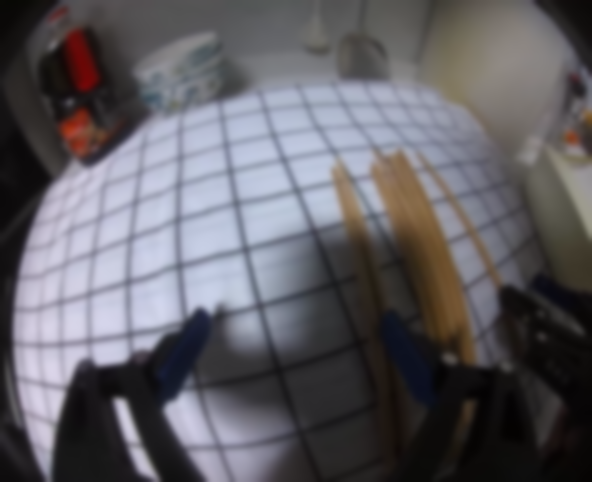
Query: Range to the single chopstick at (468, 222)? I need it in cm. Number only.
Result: 16.2
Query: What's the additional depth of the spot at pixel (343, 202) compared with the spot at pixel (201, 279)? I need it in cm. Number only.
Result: 2.9
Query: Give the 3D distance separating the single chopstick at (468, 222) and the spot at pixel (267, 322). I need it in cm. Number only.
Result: 18.8
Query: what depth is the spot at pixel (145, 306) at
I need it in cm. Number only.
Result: 12.4
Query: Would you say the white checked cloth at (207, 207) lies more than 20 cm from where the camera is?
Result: No
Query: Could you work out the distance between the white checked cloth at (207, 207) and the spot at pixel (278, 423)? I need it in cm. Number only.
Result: 15.3
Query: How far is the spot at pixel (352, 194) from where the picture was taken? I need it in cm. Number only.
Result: 16.8
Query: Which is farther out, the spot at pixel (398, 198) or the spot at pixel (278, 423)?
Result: spot at pixel (398, 198)
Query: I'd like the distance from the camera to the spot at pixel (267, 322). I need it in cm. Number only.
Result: 12.5
